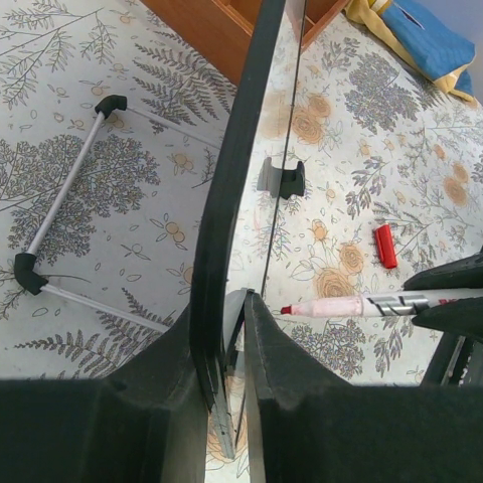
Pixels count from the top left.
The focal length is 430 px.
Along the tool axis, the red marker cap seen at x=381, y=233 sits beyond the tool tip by 19cm.
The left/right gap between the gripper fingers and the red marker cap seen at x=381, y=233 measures 14cm right.
